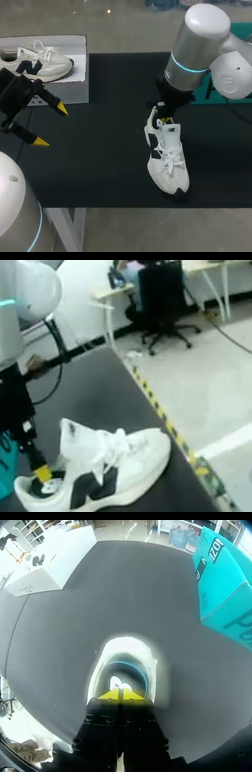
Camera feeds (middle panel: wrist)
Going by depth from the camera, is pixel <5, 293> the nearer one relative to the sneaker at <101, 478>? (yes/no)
Yes.
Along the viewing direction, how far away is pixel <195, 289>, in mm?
Maybe 3407 mm.
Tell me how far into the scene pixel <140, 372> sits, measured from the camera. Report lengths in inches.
Around 97.2 in.
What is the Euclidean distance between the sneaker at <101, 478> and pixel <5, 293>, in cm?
It's about 31.9 cm.
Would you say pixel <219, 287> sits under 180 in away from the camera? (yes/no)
Yes.
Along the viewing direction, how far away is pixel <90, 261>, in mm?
2951 mm or so.
